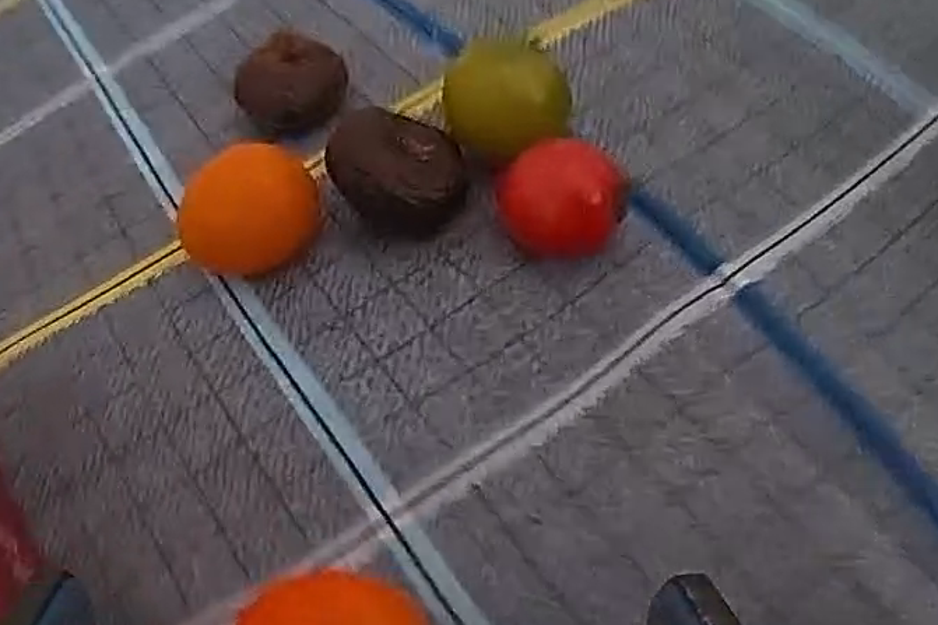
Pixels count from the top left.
From the camera's view, the red fruit at column 561, row 202 is not on which side of the dark brown fruit at column 399, row 169: left or right?

left

Suppose the robot is aiming for the red fruit at column 561, row 202 but is positioned above the dark brown fruit at column 399, row 169 by mistake. To fix this, should it move right or left?

right

